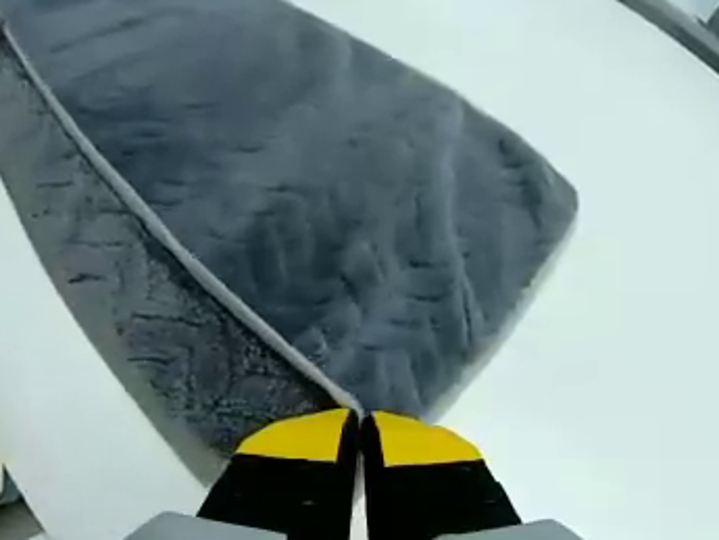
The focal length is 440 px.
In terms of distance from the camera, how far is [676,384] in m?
0.21

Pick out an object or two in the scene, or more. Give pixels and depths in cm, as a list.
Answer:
- table [701, 317]: 24.0 cm
- towel [284, 153]: 24.0 cm

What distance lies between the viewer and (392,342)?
7.57 inches

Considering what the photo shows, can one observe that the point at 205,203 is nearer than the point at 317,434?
No

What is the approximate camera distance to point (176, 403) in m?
0.16

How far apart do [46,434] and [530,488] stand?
0.20m

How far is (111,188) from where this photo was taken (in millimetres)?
205

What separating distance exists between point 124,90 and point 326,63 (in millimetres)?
147

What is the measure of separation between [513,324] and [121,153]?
0.751ft

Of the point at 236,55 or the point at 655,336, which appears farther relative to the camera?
the point at 236,55

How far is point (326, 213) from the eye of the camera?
22.3 cm

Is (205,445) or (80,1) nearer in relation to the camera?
(205,445)

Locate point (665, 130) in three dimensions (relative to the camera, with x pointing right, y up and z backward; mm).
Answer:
(342, 142, -386)

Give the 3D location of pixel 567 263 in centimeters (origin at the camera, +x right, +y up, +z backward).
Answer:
(12.3, 0.1, -24.0)

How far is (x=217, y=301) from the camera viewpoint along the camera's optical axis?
0.19 meters

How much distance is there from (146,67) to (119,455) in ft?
0.82

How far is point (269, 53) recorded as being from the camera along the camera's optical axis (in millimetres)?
293

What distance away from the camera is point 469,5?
44.4 centimetres
